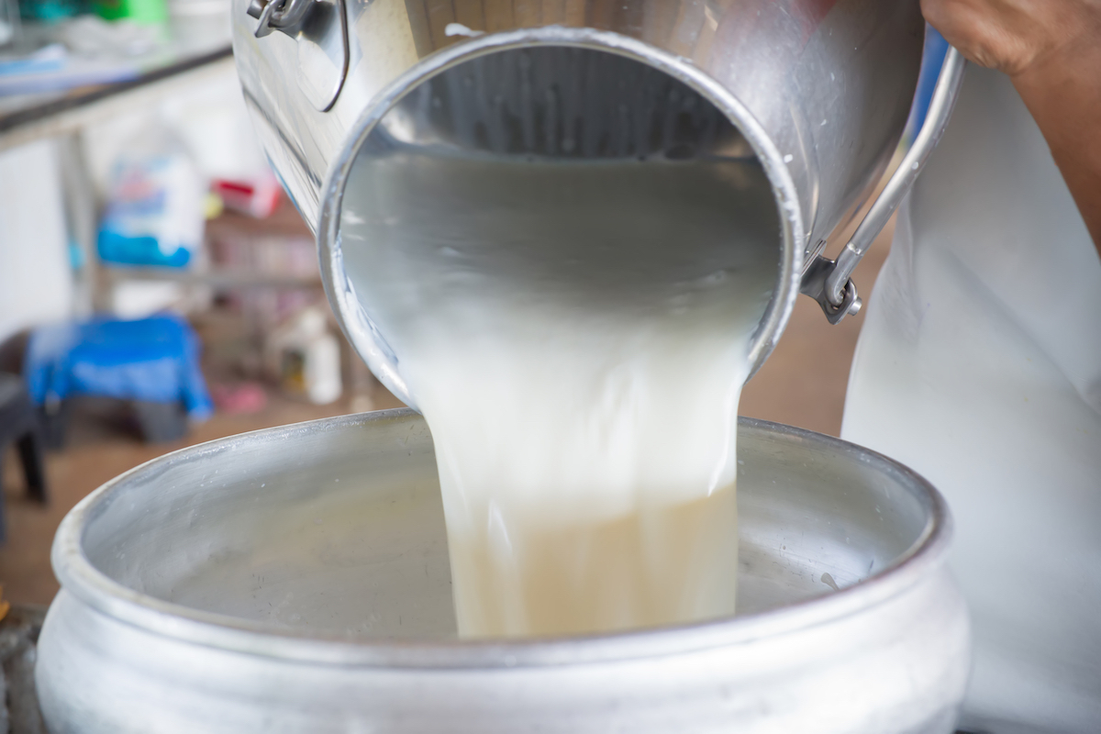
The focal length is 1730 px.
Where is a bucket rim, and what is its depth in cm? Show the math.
Location: (488, 652)
Edge pixels: (65, 586), (943, 561)
Apparent size = √((943 − 65)² + (586 − 561)²) = 878 px
True size ≈ 35.0 cm
Distance from the camera = focal length × true size / apparent size = 1730 × 35.0 / 878 = 69.0 cm
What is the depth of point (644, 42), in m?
0.776
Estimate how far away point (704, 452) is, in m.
0.960
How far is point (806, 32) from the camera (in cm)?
84.1
